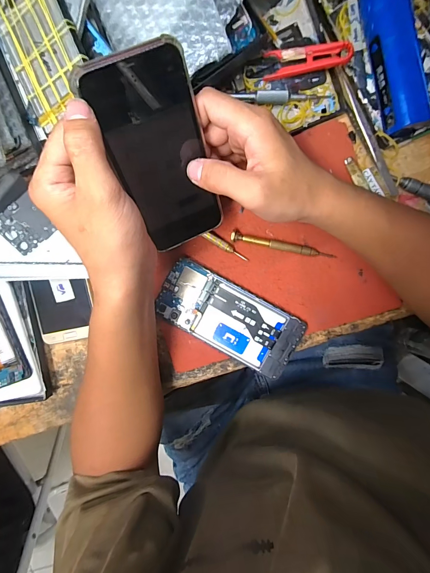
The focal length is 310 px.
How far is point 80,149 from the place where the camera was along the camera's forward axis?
0.604 ft

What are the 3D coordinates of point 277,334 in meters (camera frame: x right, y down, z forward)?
(0.067, 0.052, 0.327)

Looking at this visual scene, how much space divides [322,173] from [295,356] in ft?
1.095

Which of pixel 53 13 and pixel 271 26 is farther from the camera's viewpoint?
pixel 271 26

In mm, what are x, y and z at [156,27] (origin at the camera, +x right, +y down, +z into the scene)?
(-50, -221, 261)

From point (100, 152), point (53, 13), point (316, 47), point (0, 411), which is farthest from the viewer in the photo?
point (0, 411)

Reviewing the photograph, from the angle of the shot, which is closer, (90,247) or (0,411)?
(90,247)

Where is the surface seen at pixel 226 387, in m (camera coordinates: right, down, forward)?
(0.019, 0.165, 0.496)

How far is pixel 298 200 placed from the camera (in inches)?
9.48

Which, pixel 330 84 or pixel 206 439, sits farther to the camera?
pixel 206 439

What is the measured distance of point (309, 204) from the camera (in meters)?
0.246

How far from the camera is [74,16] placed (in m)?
0.256

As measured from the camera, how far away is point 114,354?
26.3 centimetres

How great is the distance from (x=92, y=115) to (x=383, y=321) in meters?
0.326

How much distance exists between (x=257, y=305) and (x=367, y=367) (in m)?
0.273

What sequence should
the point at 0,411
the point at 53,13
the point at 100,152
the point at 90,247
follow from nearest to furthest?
the point at 100,152 → the point at 90,247 → the point at 53,13 → the point at 0,411

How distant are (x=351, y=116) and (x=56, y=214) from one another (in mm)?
292

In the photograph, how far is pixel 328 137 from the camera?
1.025ft

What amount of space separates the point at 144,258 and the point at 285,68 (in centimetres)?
23.8

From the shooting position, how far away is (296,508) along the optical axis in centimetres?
23.4

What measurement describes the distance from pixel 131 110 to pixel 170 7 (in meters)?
0.124

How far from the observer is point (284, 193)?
0.761 ft

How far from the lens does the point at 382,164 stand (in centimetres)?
30.3
